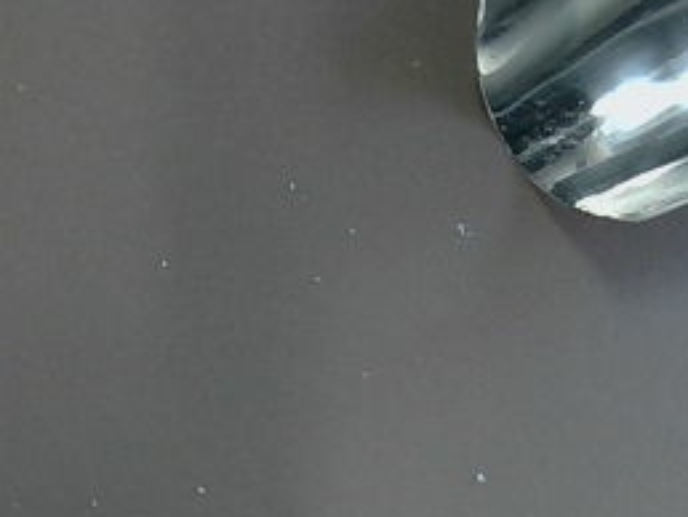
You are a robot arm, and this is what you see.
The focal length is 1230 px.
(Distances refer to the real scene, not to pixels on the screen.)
How far off is pixel <137, 57> from pixel <158, 507>?
4.5 inches
How far is pixel <36, 33> from where the picture was taken?
12.7 inches
I'd like the distance from the camera to pixel <158, 507>.
12.2 inches
Range to pixel <374, 131>?
12.4 inches
How far is pixel <660, 62> from me, looking through this camera?
11.4 inches
